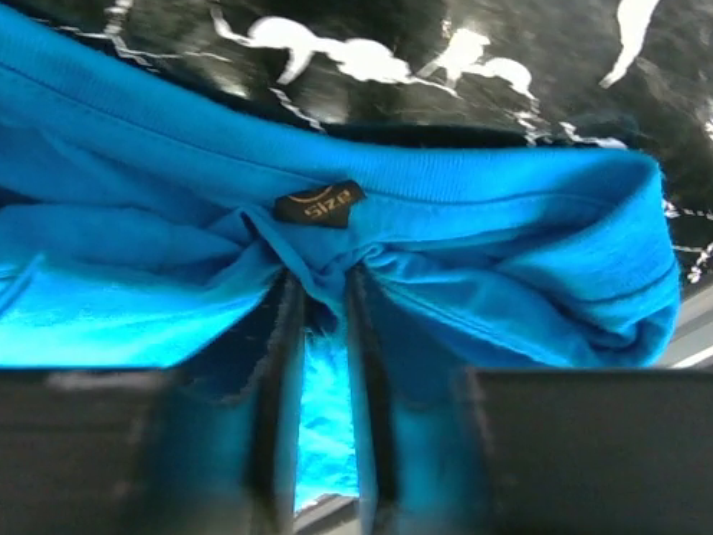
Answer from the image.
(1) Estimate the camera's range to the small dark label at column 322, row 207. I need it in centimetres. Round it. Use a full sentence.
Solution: Measured from the camera, the small dark label at column 322, row 207 is 12 cm away.
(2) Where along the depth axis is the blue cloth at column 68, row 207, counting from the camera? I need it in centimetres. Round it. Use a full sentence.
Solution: The estimated depth of the blue cloth at column 68, row 207 from the camera is 11 cm.
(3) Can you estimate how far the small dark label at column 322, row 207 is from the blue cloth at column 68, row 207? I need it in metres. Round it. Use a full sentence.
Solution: The estimated distance from the small dark label at column 322, row 207 to the blue cloth at column 68, row 207 is 0.05 m.
